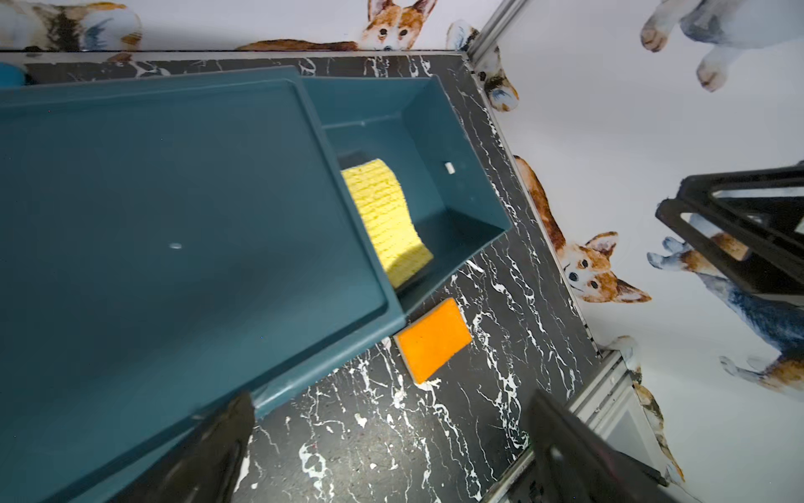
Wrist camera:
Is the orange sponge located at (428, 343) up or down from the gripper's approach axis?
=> Down
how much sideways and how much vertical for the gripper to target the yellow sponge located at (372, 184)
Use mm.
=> Left: 19 mm / up: 17 mm
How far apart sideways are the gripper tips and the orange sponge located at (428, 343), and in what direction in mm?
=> Right: 52 mm
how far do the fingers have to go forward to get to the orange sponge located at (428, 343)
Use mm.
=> ~244 mm
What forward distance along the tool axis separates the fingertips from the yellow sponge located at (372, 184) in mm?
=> ~197 mm
